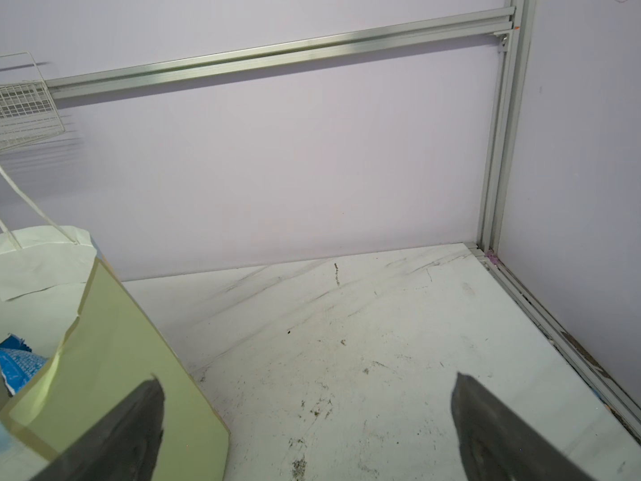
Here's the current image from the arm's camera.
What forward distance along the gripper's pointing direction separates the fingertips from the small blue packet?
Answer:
about 9.5 cm
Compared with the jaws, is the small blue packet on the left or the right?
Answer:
left
